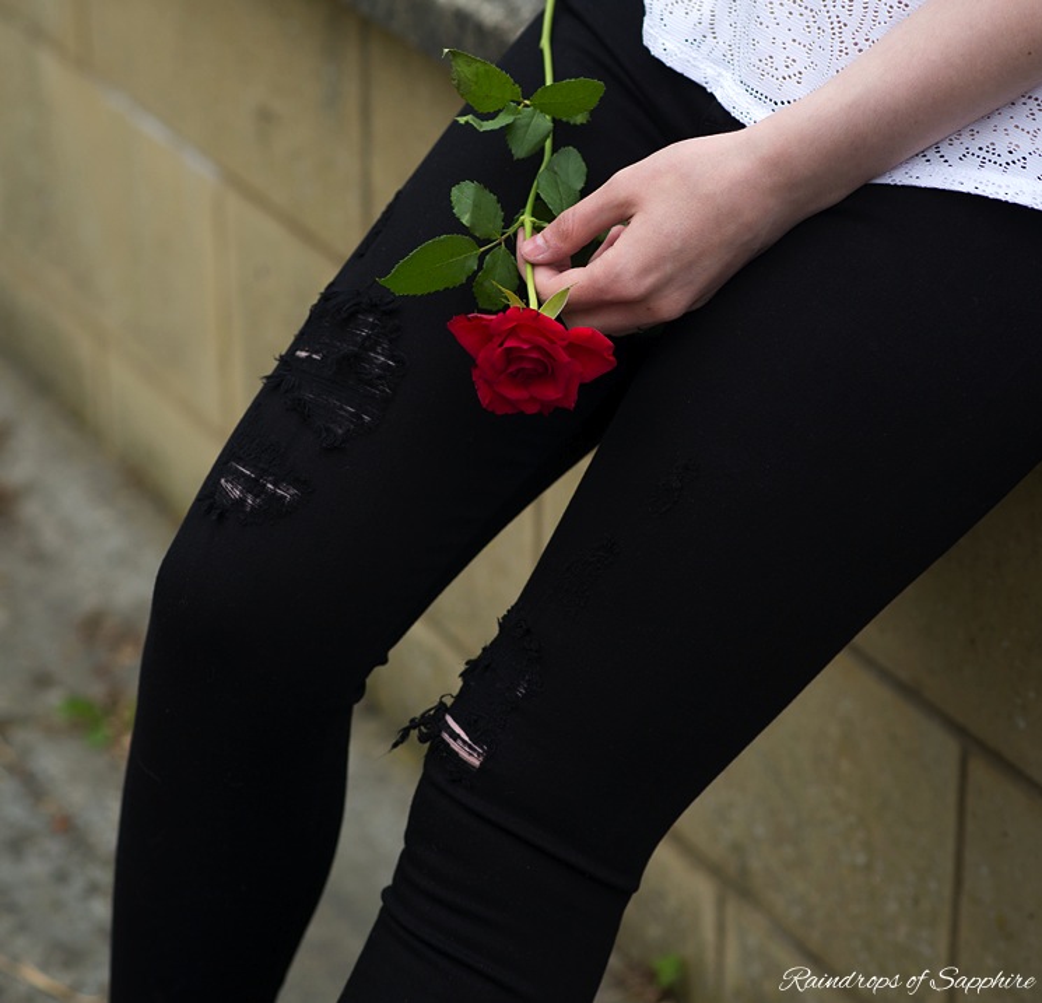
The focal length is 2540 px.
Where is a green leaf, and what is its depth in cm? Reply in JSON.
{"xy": [434, 266], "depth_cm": 134.4}
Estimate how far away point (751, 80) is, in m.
1.368
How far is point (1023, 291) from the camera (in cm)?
126.2
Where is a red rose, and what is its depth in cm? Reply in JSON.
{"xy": [530, 358], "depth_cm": 123.6}
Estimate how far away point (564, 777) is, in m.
1.285
